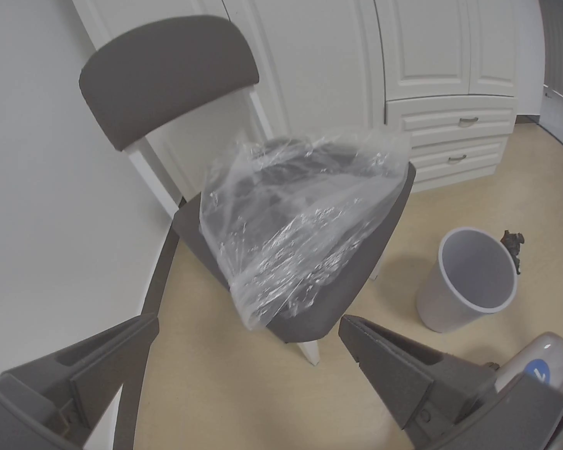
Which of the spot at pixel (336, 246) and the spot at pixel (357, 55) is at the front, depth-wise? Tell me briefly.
The spot at pixel (336, 246) is closest.
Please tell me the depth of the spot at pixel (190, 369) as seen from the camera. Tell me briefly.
The camera is 0.535 m from the spot at pixel (190, 369).
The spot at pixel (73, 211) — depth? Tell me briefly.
I'd say 0.412 m.
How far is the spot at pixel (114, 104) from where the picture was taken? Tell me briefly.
About 0.231 m from the camera.
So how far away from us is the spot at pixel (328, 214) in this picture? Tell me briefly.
Approximately 0.217 m.
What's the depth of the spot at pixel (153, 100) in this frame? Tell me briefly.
Roughly 0.278 m.
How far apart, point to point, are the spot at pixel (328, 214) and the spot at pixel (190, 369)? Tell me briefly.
They're about 0.680 m apart.
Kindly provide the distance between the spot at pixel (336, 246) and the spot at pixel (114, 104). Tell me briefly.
That's roughly 0.403 m.
